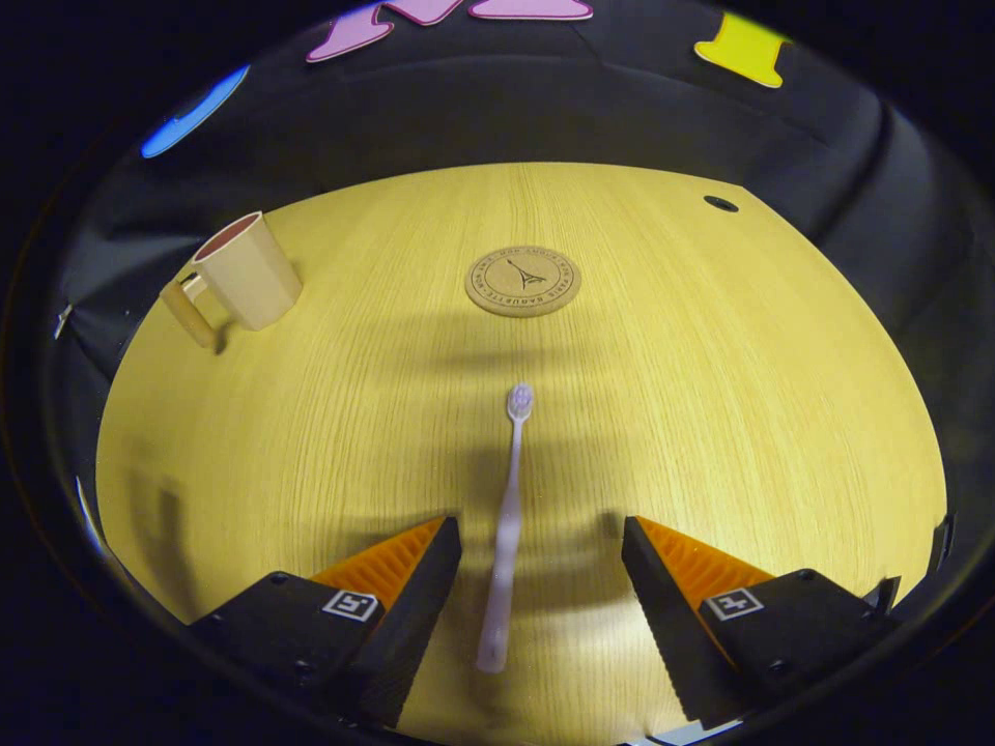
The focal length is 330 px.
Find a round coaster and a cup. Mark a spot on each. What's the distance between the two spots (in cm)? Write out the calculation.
Round coaster: pixel (520, 283), depth ≈ 24.1 cm
Cup: pixel (266, 293), depth ≈ 20.6 cm
Offset in the image plane ≈ 21.5 cm
Depth offset = 24.1 - 20.6 = 3.5 cm
Straight-line distance = √(offset in the image plane² + depth offset²) = √(21.5² + 3.5²) = 21.8 cm
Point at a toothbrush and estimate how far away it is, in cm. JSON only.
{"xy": [507, 540], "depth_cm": 14.0}
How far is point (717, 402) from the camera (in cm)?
18.5
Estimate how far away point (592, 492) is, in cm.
15.8
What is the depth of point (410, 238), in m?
0.287
